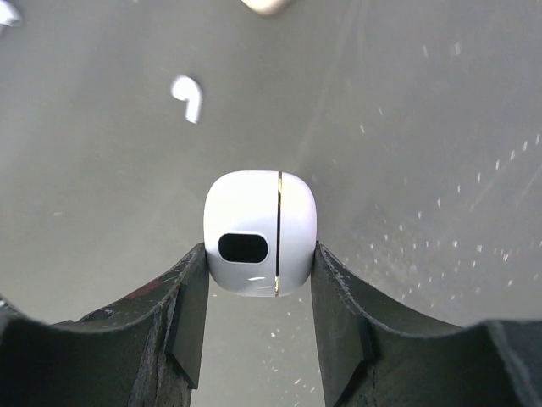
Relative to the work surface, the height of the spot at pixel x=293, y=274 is 12 centimeters.
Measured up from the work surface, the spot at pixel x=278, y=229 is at 12 centimeters.
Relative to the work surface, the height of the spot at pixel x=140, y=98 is 0 centimeters.
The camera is 24 centimeters above the work surface.
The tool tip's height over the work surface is 10 centimeters.
